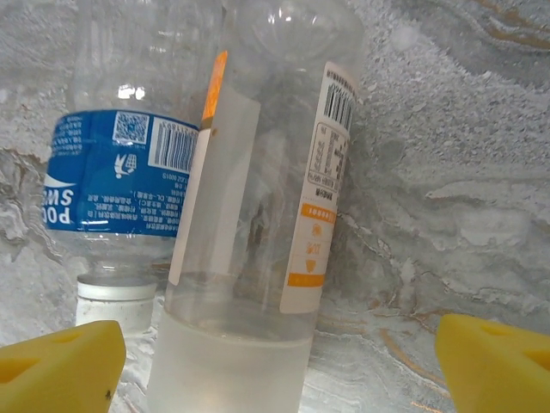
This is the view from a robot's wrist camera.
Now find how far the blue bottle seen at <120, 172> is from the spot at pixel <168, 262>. About 2 inches, straight-line.
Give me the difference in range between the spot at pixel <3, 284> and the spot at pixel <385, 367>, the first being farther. It's 3 inches deeper.
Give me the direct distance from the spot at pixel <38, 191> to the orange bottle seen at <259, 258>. Around 7 inches.
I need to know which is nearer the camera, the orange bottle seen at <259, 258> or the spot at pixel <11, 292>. The orange bottle seen at <259, 258>, I think.
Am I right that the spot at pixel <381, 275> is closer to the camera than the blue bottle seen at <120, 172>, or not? No
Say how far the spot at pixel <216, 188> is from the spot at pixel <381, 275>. ~3 inches
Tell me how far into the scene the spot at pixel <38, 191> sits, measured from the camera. I'd say 8 inches.
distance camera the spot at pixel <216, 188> I'd estimate 4 inches.
